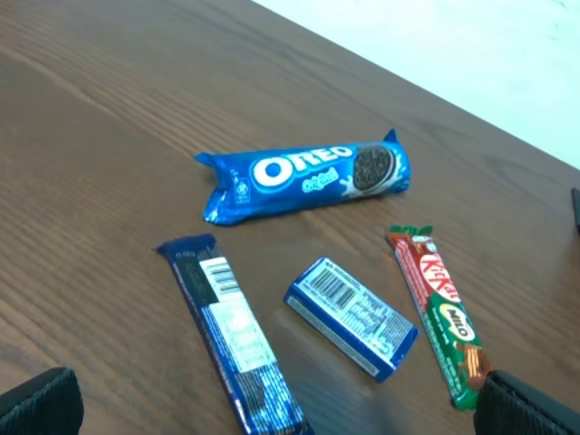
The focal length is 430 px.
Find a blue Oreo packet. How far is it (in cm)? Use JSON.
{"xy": [282, 180], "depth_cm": 29.8}
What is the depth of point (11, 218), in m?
0.258
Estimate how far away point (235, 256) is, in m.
0.288
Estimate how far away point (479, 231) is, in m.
0.391
